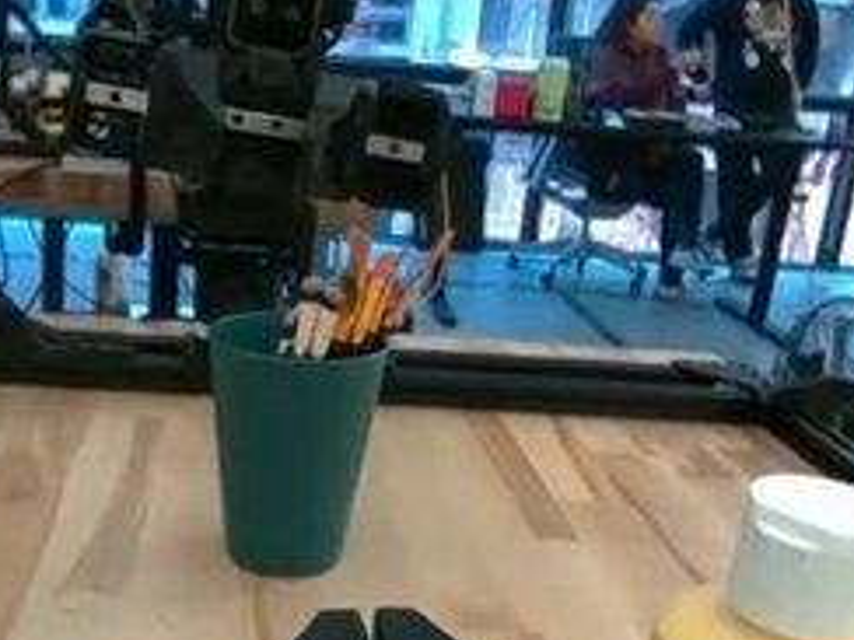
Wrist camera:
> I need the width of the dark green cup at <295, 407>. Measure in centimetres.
6.4
